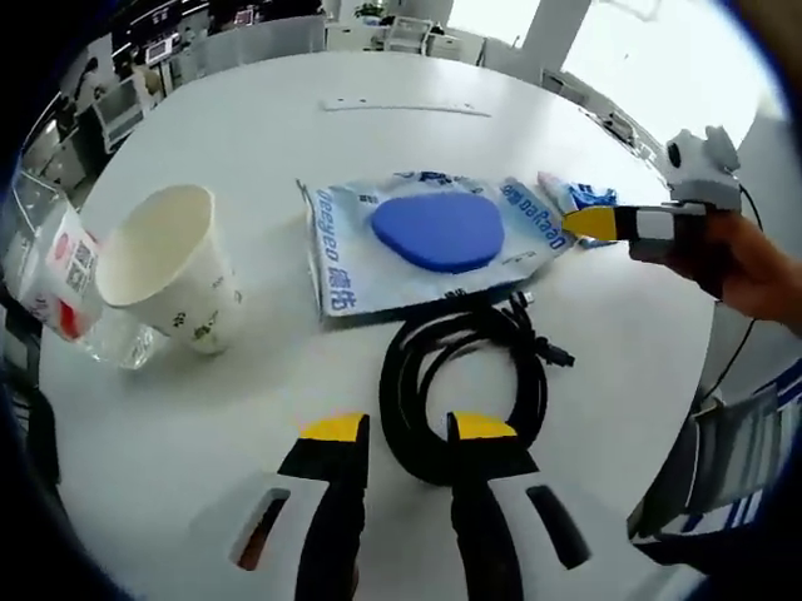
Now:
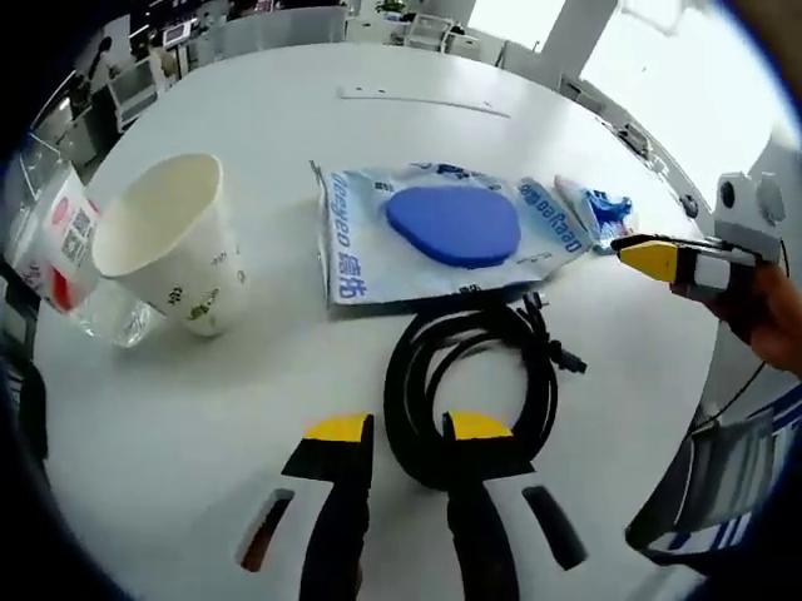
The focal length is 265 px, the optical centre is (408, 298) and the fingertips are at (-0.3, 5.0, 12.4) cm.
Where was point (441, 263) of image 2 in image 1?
[428, 270]
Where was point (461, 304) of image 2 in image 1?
[448, 308]
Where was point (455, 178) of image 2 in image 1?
[437, 185]
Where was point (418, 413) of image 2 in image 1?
[412, 414]
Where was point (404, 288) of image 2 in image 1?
[392, 297]
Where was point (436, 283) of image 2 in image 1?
[423, 290]
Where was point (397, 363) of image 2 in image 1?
[390, 369]
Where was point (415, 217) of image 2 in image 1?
[400, 227]
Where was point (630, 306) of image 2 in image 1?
[619, 296]
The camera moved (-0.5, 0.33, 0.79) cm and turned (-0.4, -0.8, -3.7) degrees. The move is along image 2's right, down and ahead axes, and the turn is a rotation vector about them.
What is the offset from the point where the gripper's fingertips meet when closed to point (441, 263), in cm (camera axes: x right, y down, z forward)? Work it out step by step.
In image 1: (428, 270)
Lens distortion: small
Without the rotation = (428, 270) rotated by (0.4, 0.8, 3.7) degrees = (434, 270)
Parallax in x = 434 - 441 = -7 px, too small to triangulate
Depth: about 16.3 cm
Right of the camera = (x - centre x) * depth / focal length = (441 - 408) * 16.3 / 265 = 2.0 cm
Down from the camera = (y - centre y) * depth / focal length = (263 - 298) * 16.3 / 265 = -2.2 cm
Offset = (right, down, depth) - fingertips = (2.0, -2.2, 16.3) - (-0.3, 5.0, 12.4) = (2.3, -7.2, 3.9) cm
Would the fingertips close on that exact spot? no
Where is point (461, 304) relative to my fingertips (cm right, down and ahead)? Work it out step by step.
In image 1: (448, 308)
Lens distortion: too large to triangulate
Depth: about 15.4 cm
Right of the camera = (x - centre x) * depth / focal length = (461 - 408) * 15.4 / 265 = 3.1 cm
Down from the camera = (y - centre y) * depth / focal length = (304 - 298) * 15.4 / 265 = 0.3 cm
Offset = (right, down, depth) - fingertips = (3.1, 0.3, 15.4) - (-0.3, 5.0, 12.4) = (3.4, -4.7, 3.0) cm
Would the fingertips close on that exact spot? no
